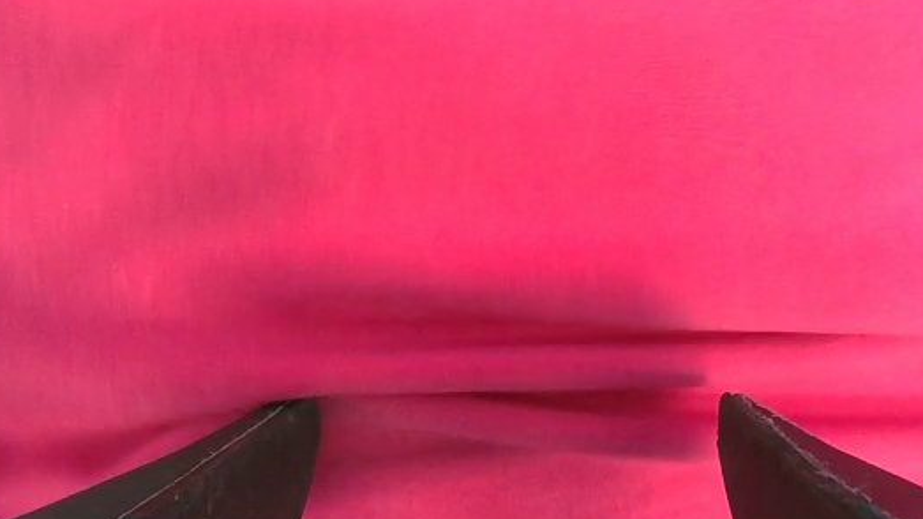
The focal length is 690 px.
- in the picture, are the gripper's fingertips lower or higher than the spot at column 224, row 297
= Lower.
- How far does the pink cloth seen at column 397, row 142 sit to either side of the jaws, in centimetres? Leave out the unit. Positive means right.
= -2.2
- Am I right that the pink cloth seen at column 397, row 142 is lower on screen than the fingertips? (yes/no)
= No.
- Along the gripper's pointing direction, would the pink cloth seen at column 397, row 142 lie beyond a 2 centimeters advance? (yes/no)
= Yes.
